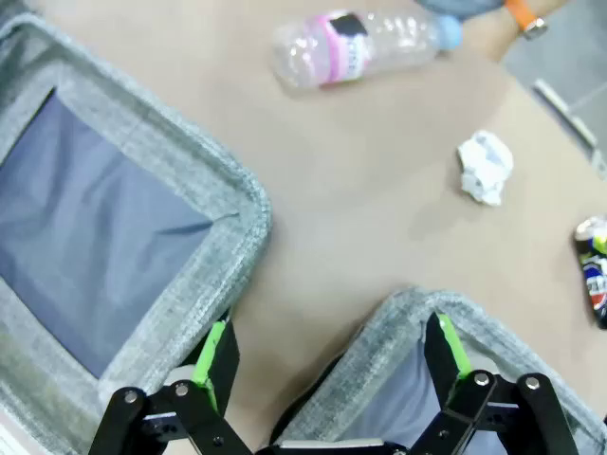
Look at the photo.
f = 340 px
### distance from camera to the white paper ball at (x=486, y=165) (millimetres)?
About 263 mm from the camera.

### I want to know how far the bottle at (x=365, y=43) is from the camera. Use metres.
Roughly 0.227 m from the viewpoint.

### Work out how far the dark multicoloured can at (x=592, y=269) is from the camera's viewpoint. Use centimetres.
Roughly 25.9 cm.

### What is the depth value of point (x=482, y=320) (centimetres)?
About 18.7 cm.

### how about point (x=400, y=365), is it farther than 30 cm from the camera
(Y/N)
N.

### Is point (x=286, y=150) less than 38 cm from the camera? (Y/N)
Y.

